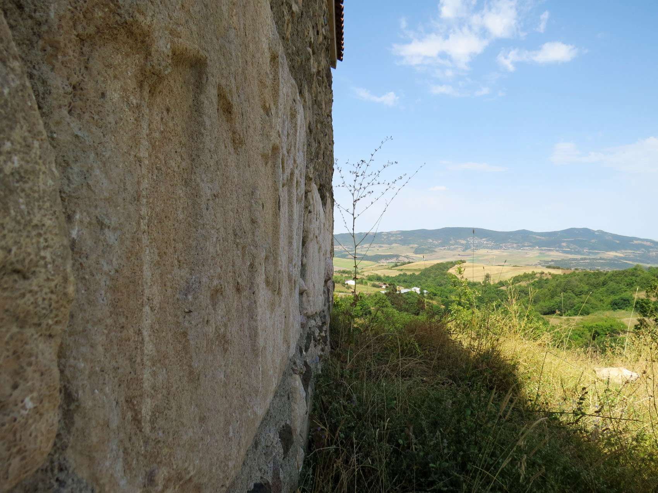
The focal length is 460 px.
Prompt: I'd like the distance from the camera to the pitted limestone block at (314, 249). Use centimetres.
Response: 445.0

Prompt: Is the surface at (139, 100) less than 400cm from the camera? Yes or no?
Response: yes

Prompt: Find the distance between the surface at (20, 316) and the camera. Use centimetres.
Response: 174.6

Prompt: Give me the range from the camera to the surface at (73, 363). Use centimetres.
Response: 184.4

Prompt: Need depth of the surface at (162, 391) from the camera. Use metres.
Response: 2.019

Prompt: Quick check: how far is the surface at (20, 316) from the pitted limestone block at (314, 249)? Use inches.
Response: 114.3

